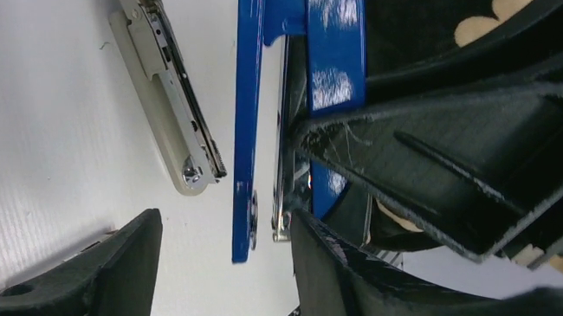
The along-axis distance from the fingertips to the blue stapler works out to 4 centimeters.
In the photo, the blue stapler is found to the right of the gripper.
